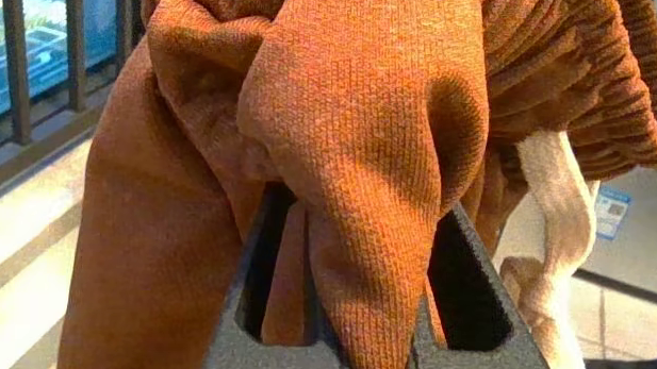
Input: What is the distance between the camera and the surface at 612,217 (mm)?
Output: Estimated at 1464 mm.
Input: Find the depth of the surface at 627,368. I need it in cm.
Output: Around 118.7 cm.
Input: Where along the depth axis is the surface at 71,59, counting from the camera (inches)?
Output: 42.3 in.
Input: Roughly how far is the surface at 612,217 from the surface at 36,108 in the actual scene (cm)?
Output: Around 113.4 cm.
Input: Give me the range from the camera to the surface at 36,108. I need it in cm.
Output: The surface at 36,108 sits about 109.9 cm away.
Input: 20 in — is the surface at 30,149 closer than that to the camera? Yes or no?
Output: no
